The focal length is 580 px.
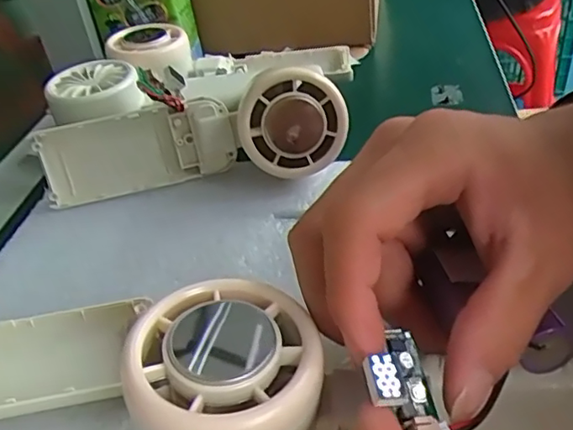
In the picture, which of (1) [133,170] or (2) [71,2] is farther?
(2) [71,2]

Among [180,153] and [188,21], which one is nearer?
[180,153]

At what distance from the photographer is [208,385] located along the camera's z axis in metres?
0.149

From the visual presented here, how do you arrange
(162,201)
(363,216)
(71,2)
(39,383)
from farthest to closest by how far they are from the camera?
1. (71,2)
2. (162,201)
3. (39,383)
4. (363,216)

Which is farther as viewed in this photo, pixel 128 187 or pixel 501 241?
pixel 128 187

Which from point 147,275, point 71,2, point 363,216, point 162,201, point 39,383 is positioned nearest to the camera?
point 363,216

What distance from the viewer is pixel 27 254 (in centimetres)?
28.8

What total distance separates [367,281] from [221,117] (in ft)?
0.582

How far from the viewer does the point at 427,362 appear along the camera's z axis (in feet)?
0.626

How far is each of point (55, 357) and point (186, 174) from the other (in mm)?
128

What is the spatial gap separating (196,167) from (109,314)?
0.365 ft

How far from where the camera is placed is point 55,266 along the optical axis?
0.279 m

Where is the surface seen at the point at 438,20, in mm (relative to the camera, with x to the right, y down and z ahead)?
(248, -317, 938)

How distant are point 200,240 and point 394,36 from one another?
685mm

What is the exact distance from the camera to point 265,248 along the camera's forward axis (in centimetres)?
27.3

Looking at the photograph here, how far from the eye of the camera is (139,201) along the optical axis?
0.311 metres

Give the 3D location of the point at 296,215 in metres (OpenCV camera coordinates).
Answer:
(0.005, 0.000, 0.292)

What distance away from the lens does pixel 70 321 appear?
23.3 cm

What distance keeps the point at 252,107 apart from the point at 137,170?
77 millimetres

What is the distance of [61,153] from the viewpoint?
30.9 cm

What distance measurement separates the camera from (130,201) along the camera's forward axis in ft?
1.027

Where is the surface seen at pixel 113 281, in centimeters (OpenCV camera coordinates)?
(-8.1, 3.1, 26.9)

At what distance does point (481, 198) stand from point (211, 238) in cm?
15.0
